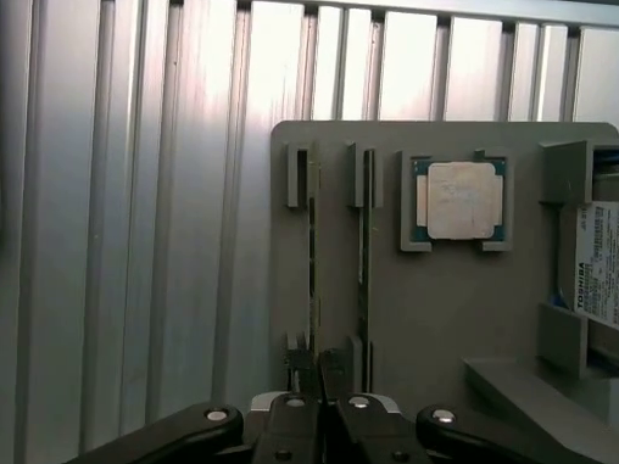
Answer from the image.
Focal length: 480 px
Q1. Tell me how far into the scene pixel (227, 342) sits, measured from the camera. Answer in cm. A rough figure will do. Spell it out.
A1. twenty-nine centimetres

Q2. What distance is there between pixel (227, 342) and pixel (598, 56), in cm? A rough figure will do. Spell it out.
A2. twenty-eight centimetres

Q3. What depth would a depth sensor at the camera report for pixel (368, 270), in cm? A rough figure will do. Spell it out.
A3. twenty-six centimetres

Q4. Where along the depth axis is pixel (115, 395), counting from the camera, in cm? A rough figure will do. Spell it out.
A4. twenty-nine centimetres

